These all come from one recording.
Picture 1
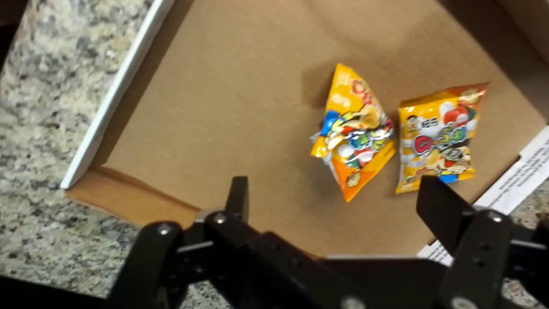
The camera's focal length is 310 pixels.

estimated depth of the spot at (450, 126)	12 inches
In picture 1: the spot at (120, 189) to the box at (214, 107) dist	4 inches
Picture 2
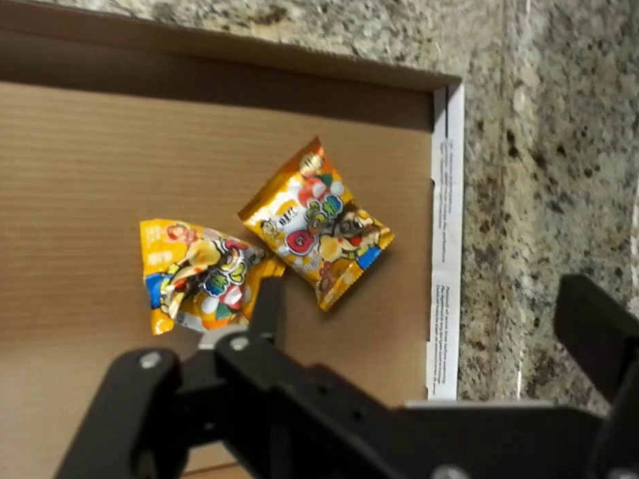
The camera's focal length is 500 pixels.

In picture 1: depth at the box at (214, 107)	10 inches
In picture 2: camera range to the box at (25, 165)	13 inches
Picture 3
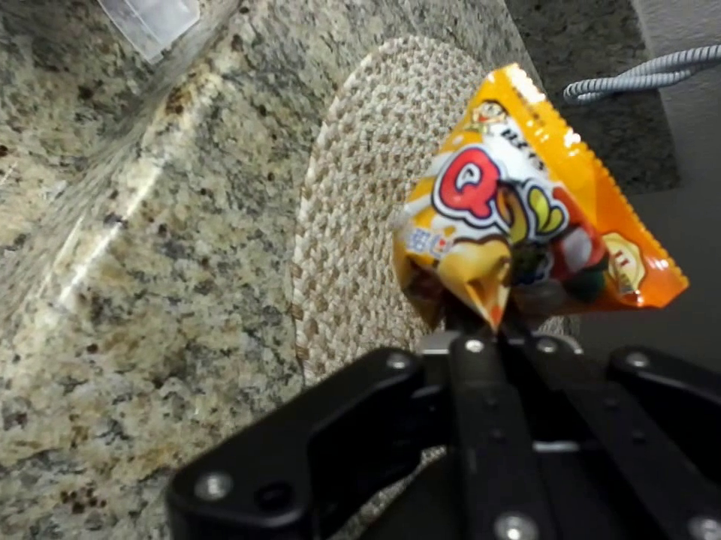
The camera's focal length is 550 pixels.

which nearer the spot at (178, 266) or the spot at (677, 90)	The spot at (178, 266)
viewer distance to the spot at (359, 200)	13 inches
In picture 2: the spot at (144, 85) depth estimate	14 inches
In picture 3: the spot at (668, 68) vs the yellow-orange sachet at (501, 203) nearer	The yellow-orange sachet at (501, 203)
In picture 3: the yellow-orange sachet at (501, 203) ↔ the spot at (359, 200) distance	7 inches
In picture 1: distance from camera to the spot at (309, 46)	10 inches
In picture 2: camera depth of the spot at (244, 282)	14 inches
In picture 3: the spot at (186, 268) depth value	9 inches
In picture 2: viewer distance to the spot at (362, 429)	3 inches
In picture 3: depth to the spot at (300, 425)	4 inches
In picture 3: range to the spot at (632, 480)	3 inches
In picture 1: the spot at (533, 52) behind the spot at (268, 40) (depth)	2 inches
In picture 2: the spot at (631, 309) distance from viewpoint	17 inches
